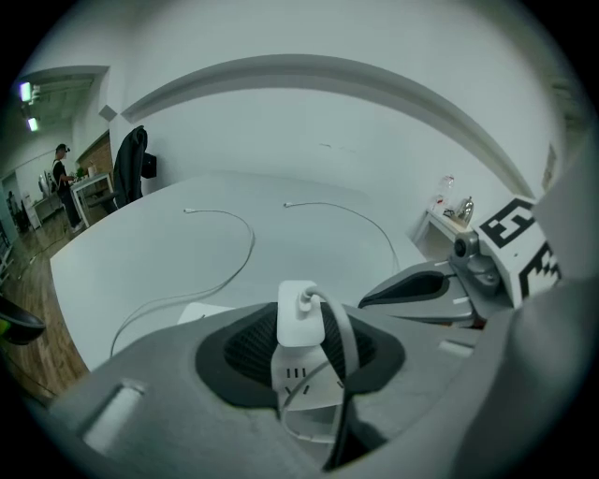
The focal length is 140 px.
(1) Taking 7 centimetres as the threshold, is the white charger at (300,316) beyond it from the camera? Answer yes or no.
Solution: yes
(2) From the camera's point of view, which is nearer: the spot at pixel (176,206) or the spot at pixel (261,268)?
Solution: spot at pixel (261,268)
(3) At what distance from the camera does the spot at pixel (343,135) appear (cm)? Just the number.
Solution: 76.0
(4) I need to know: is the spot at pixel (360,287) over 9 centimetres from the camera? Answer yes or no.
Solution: yes
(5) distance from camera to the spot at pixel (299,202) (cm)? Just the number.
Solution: 50.1
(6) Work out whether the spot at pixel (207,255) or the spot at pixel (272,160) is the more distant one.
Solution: spot at pixel (272,160)
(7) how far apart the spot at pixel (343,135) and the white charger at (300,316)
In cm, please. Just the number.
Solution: 100.8
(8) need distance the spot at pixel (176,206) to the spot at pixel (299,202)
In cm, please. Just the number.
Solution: 41.9
